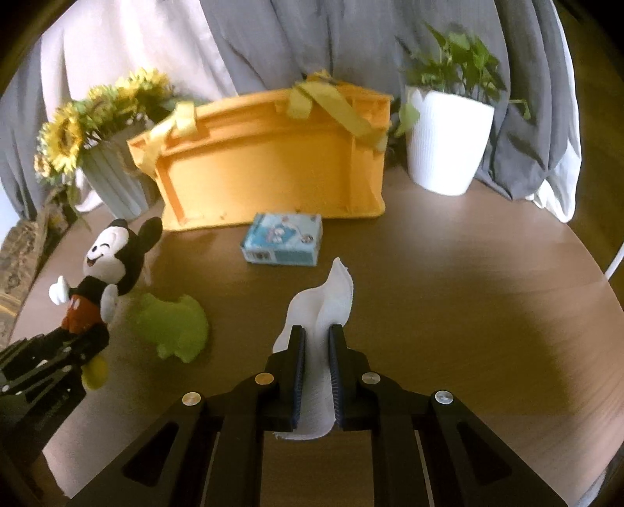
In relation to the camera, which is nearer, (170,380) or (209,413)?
(209,413)

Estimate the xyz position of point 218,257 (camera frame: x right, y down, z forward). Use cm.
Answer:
(-10.4, -1.2, 24.4)

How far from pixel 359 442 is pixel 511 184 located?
0.45 meters

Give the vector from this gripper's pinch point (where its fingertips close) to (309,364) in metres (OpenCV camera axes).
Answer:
(-0.004, 0.008, -0.024)

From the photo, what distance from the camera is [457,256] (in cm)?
22.6

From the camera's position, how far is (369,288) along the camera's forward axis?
0.20 meters

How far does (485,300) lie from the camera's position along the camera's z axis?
18.4 centimetres

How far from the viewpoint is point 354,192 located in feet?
0.81

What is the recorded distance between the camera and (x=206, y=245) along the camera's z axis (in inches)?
10.15

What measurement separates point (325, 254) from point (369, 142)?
0.388 feet

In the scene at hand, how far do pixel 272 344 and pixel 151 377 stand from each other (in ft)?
0.36

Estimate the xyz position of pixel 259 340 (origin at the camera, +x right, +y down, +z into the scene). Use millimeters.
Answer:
(-44, 56, 176)

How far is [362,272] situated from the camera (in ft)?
0.71

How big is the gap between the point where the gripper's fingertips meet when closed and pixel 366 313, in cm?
7.0

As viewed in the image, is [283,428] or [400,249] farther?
[400,249]

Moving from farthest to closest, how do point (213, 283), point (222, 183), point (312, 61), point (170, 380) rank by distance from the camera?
1. point (312, 61)
2. point (222, 183)
3. point (213, 283)
4. point (170, 380)

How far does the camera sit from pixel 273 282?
0.21 meters

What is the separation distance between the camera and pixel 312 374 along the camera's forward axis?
0.10 meters

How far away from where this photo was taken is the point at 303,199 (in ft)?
0.85

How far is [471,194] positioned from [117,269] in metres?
0.46

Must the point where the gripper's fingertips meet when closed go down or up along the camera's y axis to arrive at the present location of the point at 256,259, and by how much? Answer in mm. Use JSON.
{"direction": "up", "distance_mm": 44}

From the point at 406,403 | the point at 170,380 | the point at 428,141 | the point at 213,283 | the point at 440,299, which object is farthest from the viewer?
the point at 428,141

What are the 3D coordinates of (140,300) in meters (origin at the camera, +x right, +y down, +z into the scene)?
(-0.136, 0.025, 0.149)

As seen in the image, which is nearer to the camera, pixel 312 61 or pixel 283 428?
pixel 283 428

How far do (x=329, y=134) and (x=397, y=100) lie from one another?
26.7cm

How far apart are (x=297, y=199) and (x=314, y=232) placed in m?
0.06

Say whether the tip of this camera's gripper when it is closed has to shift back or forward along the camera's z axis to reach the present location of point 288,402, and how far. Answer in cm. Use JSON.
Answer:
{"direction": "back", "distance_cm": 5.8}
